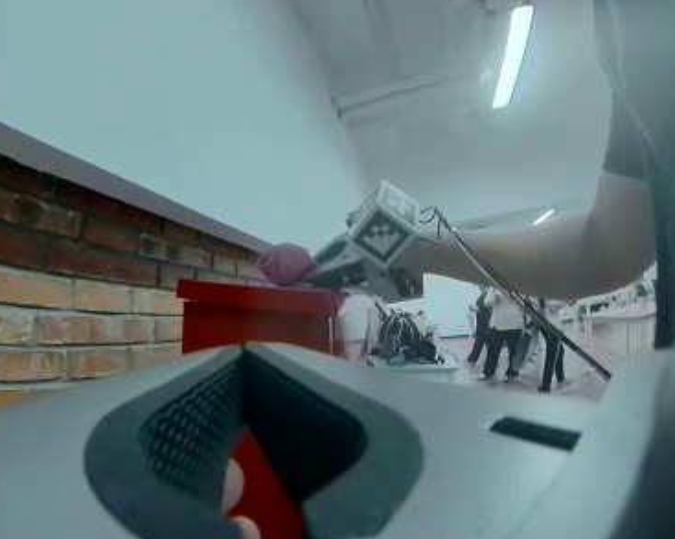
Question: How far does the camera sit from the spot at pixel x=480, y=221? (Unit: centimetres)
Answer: 369.1 cm

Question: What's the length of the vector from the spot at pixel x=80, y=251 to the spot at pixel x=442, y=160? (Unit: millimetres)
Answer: 3917 mm

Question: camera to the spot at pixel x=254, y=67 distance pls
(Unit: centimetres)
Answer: 71.3 cm

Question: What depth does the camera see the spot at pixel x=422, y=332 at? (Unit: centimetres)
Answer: 235.4 cm

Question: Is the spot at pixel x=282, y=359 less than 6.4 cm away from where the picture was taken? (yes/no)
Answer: no

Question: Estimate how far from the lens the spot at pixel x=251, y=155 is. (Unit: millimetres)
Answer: 664 mm

